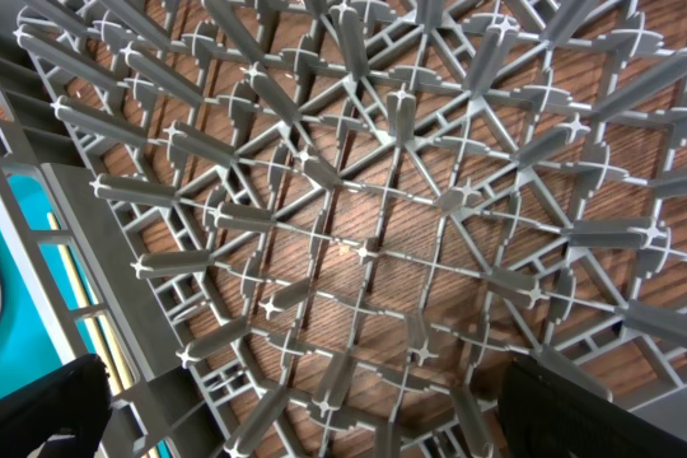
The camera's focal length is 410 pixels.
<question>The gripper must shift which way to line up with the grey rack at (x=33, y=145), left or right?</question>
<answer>left</answer>
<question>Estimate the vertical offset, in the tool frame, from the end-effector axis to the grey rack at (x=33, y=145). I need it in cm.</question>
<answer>up by 0.6 cm</answer>
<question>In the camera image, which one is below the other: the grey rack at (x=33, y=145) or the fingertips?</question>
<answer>the fingertips</answer>
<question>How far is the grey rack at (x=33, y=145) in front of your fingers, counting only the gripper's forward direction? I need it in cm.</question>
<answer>20.3 cm</answer>
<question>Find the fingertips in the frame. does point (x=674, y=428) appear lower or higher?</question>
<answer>lower</answer>
